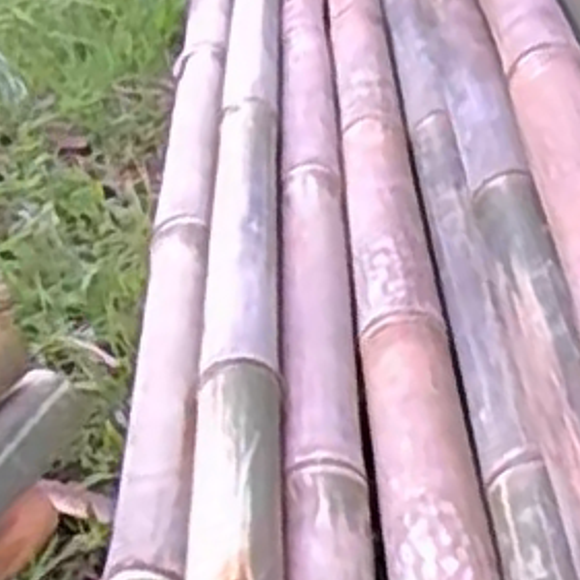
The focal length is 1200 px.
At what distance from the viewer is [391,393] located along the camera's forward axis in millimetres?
1030

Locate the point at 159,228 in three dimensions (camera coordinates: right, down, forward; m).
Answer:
(-0.142, -0.068, 1.312)

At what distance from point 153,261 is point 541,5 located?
545 mm

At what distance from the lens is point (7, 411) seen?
2.972 ft

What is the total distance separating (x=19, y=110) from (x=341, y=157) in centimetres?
49.2

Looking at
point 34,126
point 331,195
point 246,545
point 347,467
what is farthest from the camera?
point 34,126

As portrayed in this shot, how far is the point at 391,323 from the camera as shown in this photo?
113.0cm

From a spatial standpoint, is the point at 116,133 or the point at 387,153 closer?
the point at 387,153

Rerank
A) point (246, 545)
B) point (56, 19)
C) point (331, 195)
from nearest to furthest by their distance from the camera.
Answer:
point (246, 545)
point (331, 195)
point (56, 19)

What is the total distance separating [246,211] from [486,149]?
27.9 centimetres

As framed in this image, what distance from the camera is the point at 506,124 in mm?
1278

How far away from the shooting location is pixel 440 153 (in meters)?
1.42

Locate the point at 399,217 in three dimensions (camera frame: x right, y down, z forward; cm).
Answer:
(11.8, -7.8, 130.0)

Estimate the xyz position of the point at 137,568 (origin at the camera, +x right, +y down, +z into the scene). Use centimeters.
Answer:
(-10.9, 19.8, 86.6)

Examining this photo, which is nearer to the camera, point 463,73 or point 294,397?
point 294,397

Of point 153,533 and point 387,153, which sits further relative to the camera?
point 387,153

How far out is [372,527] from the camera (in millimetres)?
918

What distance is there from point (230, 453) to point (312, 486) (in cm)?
7.1

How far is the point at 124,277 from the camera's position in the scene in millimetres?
1268

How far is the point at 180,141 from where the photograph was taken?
1.55 metres

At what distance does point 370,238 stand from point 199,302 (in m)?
0.21

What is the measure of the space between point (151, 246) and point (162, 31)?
0.72 metres

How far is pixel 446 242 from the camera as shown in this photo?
1.25 meters
